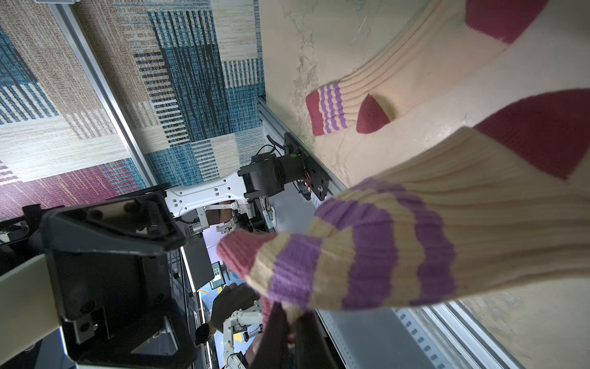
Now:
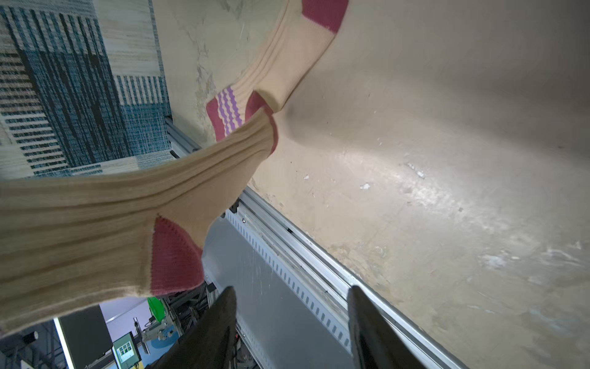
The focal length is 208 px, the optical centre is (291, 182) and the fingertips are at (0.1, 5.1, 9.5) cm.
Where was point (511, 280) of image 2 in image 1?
out of view
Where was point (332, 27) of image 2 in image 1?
[506, 39]
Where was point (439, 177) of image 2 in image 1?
out of view
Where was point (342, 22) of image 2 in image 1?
[523, 32]
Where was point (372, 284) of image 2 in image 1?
[487, 325]
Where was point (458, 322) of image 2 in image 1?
out of view
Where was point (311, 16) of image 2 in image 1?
[478, 26]
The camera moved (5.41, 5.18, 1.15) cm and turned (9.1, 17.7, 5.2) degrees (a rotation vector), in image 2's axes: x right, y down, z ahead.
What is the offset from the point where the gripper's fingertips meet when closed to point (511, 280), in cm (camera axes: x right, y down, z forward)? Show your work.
In image 1: out of view, so can't triangulate
Estimated depth: about 14.9 cm
Right of the camera: about 15.9 cm
Down from the camera: about 6.5 cm
Offset = (right, down, depth) - fingertips = (15.9, 6.5, 14.9) - (0.1, 5.1, 9.5) = (15.8, 1.4, 5.4) cm
Between the fingers? no
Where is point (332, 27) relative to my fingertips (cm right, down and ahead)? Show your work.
In image 1: (506, 39)
Lens distortion: small
With the camera's turn undone = (506, 39) rotated by (-9.1, -17.7, -5.2) degrees = (384, 94)
Disparity in y = 94 - 27 = 67 px
Pixels from centre = 94 - 182 = -88 px
Depth = (focal length * move down - pixels from centre * move ahead) / disparity = (208 * 5.18 - (-88) * 1.15) / 67 = (1077.44 - (-101.2)) / 67 = 1178.64 / 67 = 17.6 cm
Right of the camera: about 3.4 cm
Down from the camera: about -12.3 cm
Offset = (right, down, depth) - fingertips = (3.4, -12.3, 17.6) - (0.1, 5.1, 9.5) = (3.3, -17.4, 8.1) cm
Between the fingers? no
